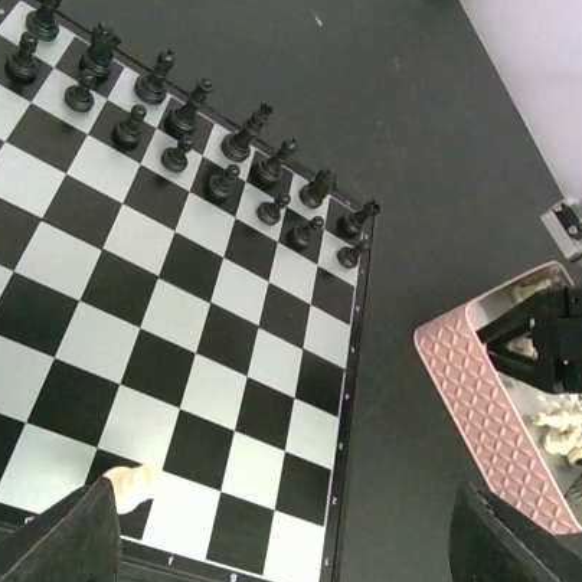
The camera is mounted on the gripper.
1. Distance, please: fingertips to the board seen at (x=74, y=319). I need it in millimeters.
approximately 198 mm
